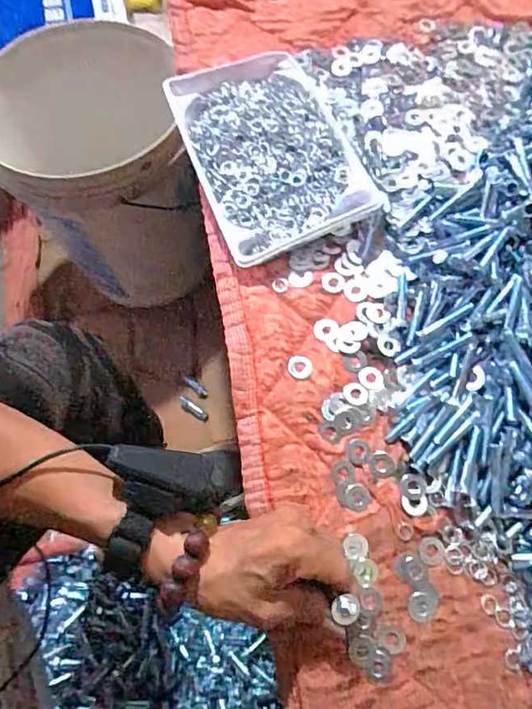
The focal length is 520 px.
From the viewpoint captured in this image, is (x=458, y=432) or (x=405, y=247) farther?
(x=405, y=247)

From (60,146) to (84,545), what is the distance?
63.5 centimetres

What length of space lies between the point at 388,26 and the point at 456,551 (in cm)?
57.3

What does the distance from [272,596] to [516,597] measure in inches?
7.84

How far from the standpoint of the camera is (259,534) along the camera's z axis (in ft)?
1.189

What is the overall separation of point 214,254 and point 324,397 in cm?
18.2

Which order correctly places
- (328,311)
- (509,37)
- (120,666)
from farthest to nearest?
(120,666) → (509,37) → (328,311)

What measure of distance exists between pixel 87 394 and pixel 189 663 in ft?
1.672

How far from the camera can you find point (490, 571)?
402 mm

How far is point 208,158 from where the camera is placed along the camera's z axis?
1.731 feet

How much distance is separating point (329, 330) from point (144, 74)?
530mm

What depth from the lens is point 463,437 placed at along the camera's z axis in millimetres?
426

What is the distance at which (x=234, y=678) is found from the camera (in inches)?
28.08

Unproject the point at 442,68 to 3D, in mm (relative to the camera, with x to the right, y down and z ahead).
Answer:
(198, -320, 579)

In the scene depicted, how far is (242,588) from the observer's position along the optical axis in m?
0.350

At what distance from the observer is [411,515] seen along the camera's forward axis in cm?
41.6

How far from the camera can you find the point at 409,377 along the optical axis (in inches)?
18.11

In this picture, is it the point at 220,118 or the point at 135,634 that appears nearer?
the point at 220,118

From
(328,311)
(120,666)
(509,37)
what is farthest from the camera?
(120,666)

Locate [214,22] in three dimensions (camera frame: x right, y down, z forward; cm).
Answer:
(-5.7, -37.2, 59.7)

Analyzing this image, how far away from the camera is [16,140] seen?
0.846 metres

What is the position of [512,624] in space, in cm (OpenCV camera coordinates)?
(19.2, 21.1, 38.8)

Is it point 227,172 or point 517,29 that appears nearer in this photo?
point 227,172
